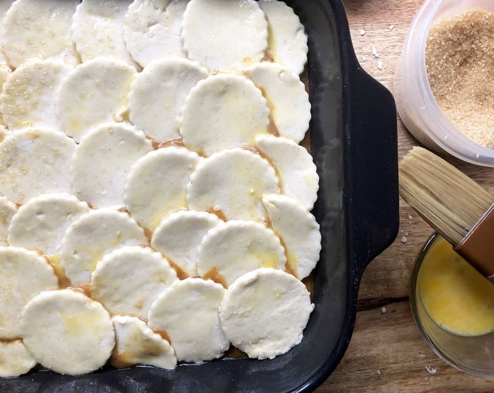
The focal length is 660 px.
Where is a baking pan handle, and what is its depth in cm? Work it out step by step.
Location: (370, 167)
Edges: (355, 58), (360, 275)
Apparent size = sqrt((360 - 355)^2 + (275 - 58)^2) = 217 px
True size ≈ 13.3 cm
Depth = focal length * true size / apparent size = 660 * 13.3 / 217 = 40.5 cm
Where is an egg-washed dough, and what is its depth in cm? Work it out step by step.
Location: (67, 332)
Edges: (24, 310), (111, 353)
Apparent size = sqrt((111 - 24)^2 + (353 - 310)^2) = 97 px
True size ≈ 6.1 cm
Depth = focal length * true size / apparent size = 660 * 6.1 / 97 = 41.5 cm
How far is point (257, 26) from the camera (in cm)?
44.0
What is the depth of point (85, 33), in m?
0.43
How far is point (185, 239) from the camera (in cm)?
42.5
